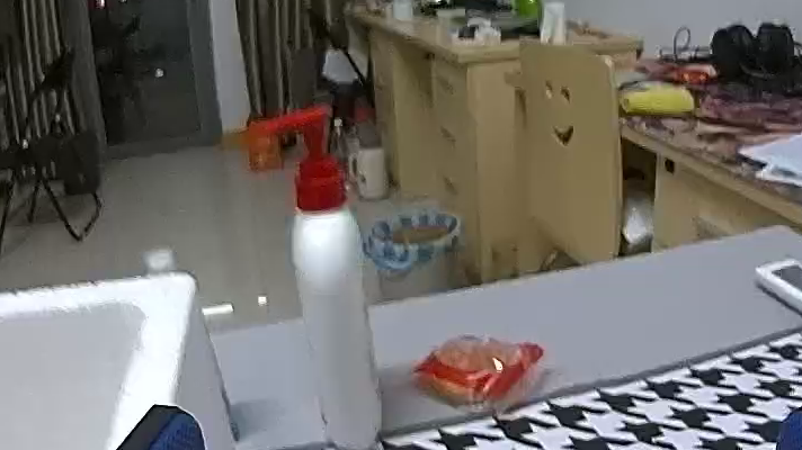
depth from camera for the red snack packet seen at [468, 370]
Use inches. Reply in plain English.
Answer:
The camera sees the red snack packet seen at [468, 370] at a depth of 17.3 in.
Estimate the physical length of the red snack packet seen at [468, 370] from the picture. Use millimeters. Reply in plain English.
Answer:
The true length of the red snack packet seen at [468, 370], not its pixel size, is 74 mm.
